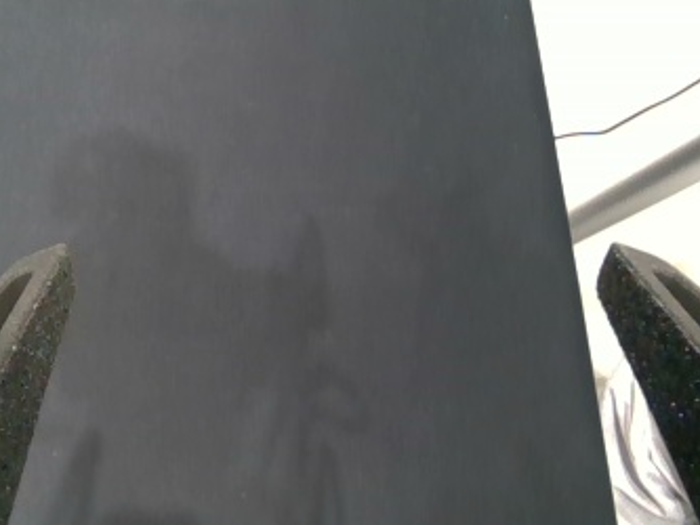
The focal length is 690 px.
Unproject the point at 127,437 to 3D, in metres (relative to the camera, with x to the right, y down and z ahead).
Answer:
(-0.094, 0.074, 0.277)

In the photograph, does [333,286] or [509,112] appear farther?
[509,112]

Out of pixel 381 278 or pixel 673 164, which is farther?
pixel 673 164

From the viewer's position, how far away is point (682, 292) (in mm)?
115

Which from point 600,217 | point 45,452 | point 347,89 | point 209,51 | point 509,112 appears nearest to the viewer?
point 45,452

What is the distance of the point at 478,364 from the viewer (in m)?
0.347

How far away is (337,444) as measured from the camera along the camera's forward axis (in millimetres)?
309

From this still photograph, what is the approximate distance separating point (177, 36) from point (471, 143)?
0.166 m

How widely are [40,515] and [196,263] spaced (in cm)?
12.6

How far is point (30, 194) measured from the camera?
29.3 cm

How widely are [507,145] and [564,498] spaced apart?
189mm

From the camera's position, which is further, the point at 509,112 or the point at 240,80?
the point at 509,112

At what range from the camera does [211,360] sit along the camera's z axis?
0.985 feet

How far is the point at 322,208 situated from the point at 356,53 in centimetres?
9.5

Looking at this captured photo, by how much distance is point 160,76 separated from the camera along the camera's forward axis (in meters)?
0.333

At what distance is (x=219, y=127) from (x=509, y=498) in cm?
22.9

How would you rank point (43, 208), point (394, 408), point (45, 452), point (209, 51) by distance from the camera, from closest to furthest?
point (45, 452) < point (43, 208) < point (394, 408) < point (209, 51)

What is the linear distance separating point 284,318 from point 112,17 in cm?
17.2

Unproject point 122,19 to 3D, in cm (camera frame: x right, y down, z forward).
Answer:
(-11.3, -12.1, 33.5)

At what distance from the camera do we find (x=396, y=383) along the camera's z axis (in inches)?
12.92

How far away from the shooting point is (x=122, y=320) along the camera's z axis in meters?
0.291

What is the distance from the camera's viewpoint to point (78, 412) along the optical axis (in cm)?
27.3

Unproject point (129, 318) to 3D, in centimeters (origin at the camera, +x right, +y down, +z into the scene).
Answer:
(-9.8, 2.5, 29.2)
